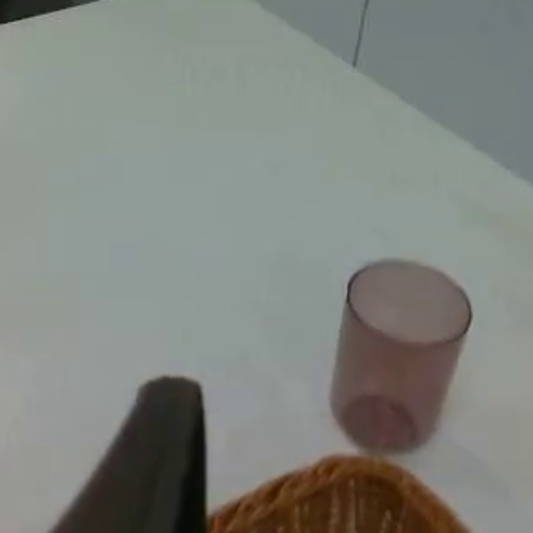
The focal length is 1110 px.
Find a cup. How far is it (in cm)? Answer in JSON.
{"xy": [402, 351], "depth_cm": 58.5}
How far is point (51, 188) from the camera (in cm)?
83.0
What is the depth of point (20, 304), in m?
0.72
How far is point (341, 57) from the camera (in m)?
1.04
